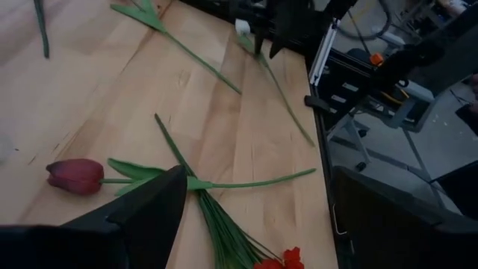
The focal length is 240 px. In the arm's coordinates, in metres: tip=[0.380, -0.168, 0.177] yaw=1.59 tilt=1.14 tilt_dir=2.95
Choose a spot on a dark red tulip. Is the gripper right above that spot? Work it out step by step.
Dark red tulip: at (75, 177)
Going straight down, the gripper lands: below the image
Offset right in the image ≈ -0.109 m
Offset up in the image ≈ 0.061 m
Image right, in the arm's axes = (cos(yaw), sin(yaw)) = (cos(1.59), sin(1.59)) = (-0.019, 1.000)
Image up, in the arm's axes = (-sin(yaw), cos(yaw)) = (-1.000, -0.019)
Move = offset right × image right + offset up × image up = -0.109 × (-0.019, 1.000) + 0.061 × (-1.000, -0.019) = (-0.059, -0.110) m
Goal = tip + move = (0.380, -0.168) + (-0.059, -0.110) = (0.321, -0.278) m
Distance to move = √((-0.059)² + (-0.110)²) = 0.125 m
Lined up (within 0.02 m)? 0.125 ≥ 0.02, so no
